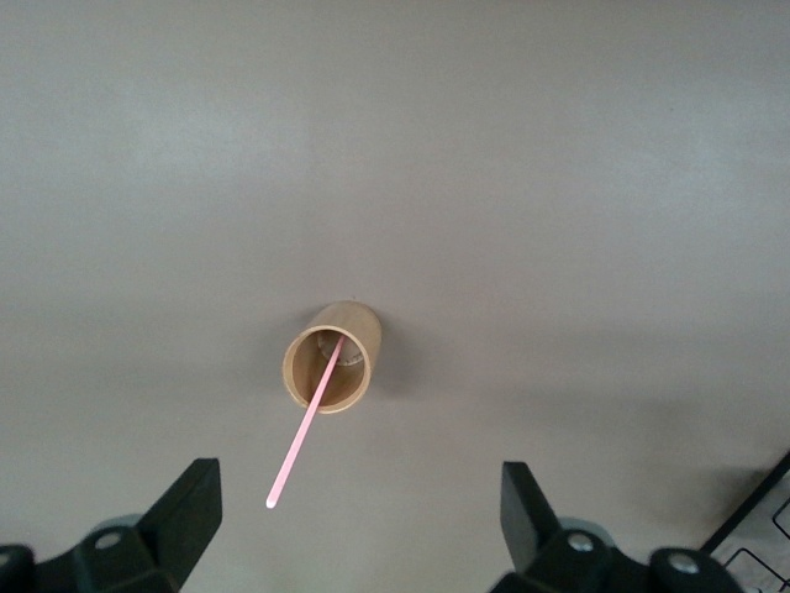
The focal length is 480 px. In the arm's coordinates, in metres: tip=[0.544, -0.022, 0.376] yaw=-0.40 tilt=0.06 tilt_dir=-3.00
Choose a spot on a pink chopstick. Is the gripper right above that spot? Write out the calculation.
Pink chopstick: at (280, 478)
Spot straight below the gripper: (403, 301)
Error right in the image ~ -0.088 m
Error up in the image ~ -0.106 m
Image right, in the arm's axes = (cos(yaw), sin(yaw)) = (cos(-0.40), sin(-0.40)) = (0.921, -0.389)
Image up, in the arm's axes = (-sin(yaw), cos(yaw)) = (0.389, 0.921)
Move = error right * image right + error up * image up = -0.088 * (0.921, -0.389) + (-0.106) * (0.389, 0.921) = (-0.122, -0.063) m
Target = tip + move = (0.544, -0.022) + (-0.122, -0.063) = (0.422, -0.085) m
Distance to move = sqrt((-0.122)**2 + (-0.063)**2) = 0.137 m
Lined up (within 0.02 m)? 0.137 >= 0.02, so no
